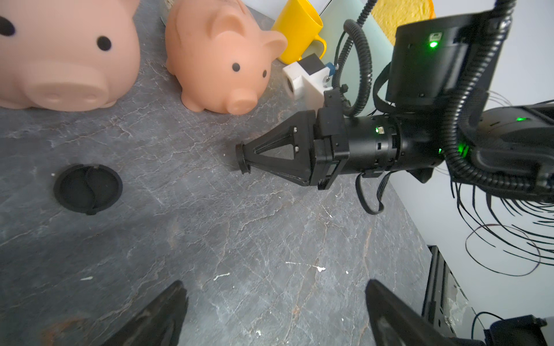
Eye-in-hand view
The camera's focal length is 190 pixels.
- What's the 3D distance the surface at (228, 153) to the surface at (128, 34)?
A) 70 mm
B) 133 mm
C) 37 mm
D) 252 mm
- B
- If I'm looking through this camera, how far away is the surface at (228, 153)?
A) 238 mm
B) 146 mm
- A
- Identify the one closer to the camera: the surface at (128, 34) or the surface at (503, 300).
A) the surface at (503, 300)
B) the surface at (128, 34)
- B
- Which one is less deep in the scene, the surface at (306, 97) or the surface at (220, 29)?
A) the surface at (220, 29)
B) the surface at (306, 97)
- A
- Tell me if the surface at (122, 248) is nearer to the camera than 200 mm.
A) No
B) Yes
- B
